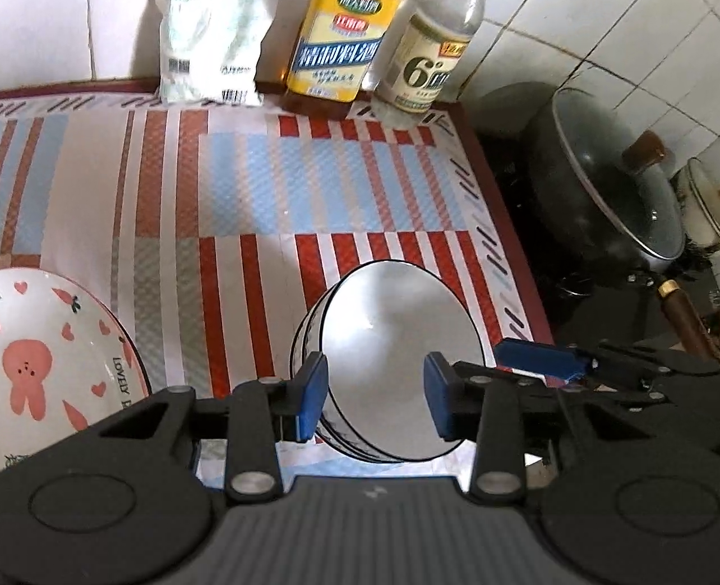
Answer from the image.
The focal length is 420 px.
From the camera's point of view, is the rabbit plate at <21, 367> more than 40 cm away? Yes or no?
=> no
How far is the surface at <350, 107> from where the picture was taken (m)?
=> 0.406 m or so.
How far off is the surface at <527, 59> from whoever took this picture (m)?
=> It's roughly 0.446 m from the lens.
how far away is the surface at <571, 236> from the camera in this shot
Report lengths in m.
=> The surface at <571, 236> sits about 0.410 m away.
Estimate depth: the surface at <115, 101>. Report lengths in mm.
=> Its depth is about 334 mm.
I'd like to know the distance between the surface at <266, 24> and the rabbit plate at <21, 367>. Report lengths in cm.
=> roughly 35.1 cm
